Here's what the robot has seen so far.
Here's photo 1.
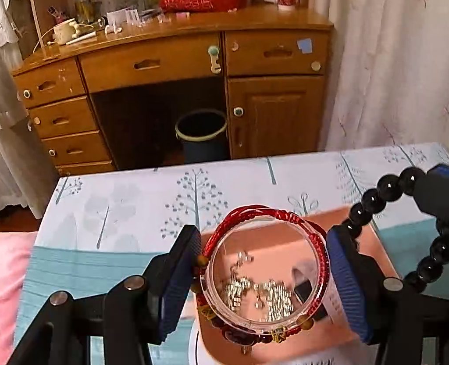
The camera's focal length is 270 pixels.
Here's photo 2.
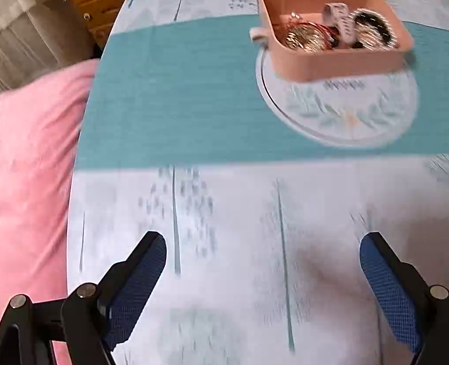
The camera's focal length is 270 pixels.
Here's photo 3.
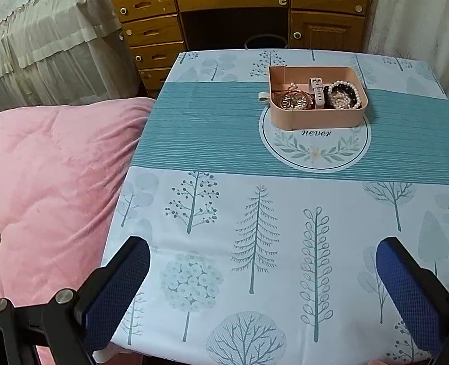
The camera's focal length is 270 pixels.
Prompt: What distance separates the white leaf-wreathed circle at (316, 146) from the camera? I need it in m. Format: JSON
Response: {"estimate_m": 0.433}

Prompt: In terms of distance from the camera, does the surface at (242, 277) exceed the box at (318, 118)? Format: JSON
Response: {"estimate": false}

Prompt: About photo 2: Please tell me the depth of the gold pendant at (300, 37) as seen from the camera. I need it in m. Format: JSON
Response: {"estimate_m": 0.288}

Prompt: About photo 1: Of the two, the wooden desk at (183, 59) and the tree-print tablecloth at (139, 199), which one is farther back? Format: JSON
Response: {"estimate": "wooden desk"}

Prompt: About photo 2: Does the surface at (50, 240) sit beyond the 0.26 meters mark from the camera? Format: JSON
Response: {"estimate": true}

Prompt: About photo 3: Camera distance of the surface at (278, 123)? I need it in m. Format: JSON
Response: {"estimate_m": 0.456}

